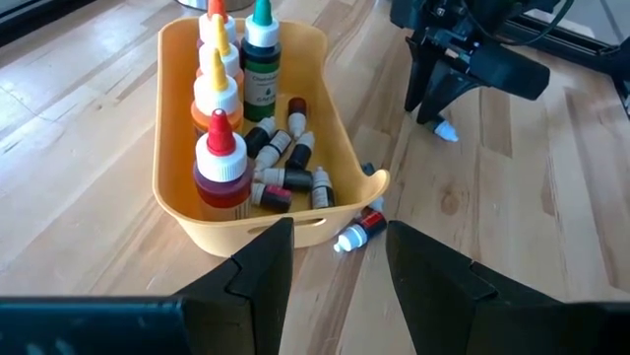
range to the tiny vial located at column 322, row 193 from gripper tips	0.151 m
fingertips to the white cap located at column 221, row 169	0.092 m
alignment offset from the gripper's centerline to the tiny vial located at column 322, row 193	Left by 0.006 m, down by 0.044 m
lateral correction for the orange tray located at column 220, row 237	Left
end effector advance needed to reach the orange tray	0.065 m
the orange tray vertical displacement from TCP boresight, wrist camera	Down by 0.038 m
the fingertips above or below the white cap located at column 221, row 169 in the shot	Below
